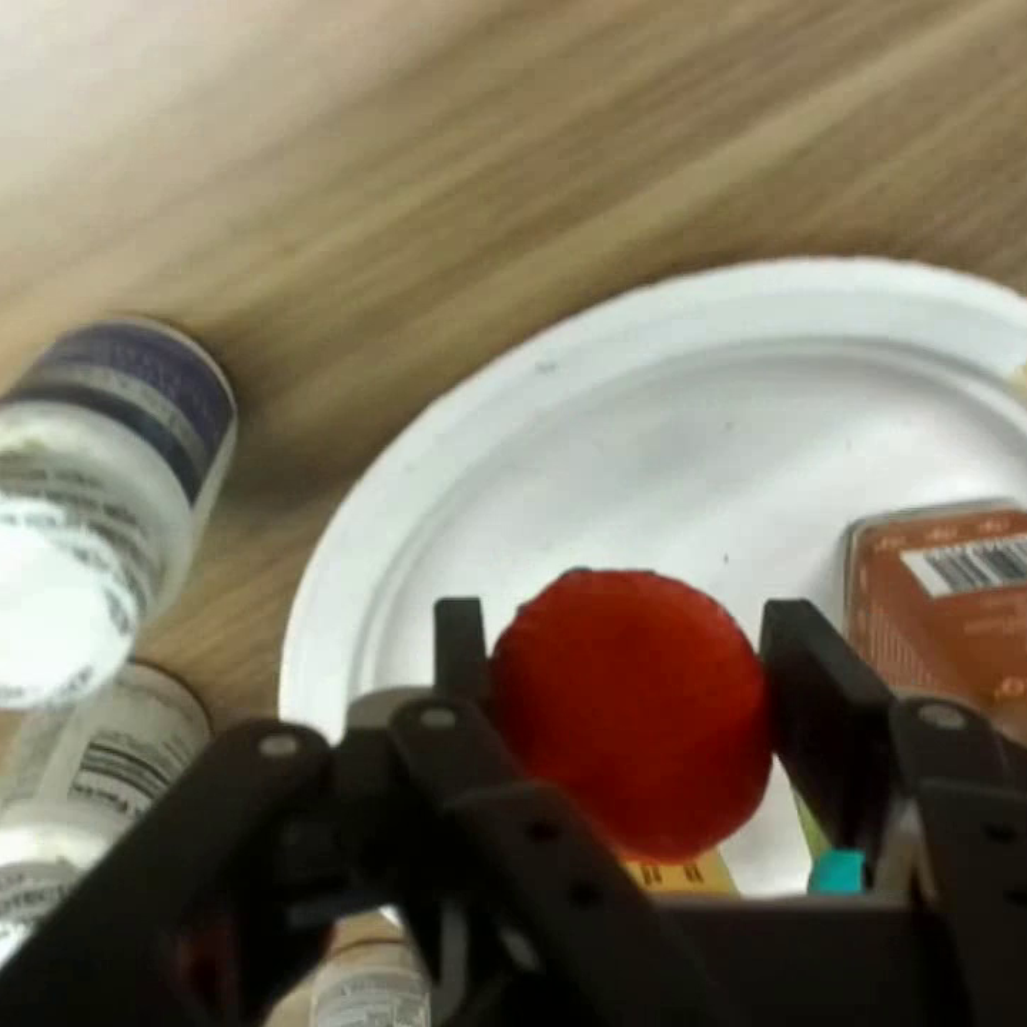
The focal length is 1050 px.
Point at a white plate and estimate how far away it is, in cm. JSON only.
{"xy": [778, 397], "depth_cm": 23.1}
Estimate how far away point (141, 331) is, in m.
0.21
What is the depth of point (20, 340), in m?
0.23
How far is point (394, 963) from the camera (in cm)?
30.6
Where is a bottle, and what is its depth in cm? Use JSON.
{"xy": [42, 544], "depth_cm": 15.4}
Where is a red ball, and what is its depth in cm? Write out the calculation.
Location: (632, 689)
Opposite edges: (523, 604), (759, 802)
Apparent size = √((759 - 523)² + (802 - 604)²) = 308 px
True size ≈ 4.3 cm
Distance = focal length × true size / apparent size = 1050 × 4.3 / 308 = 14.7 cm
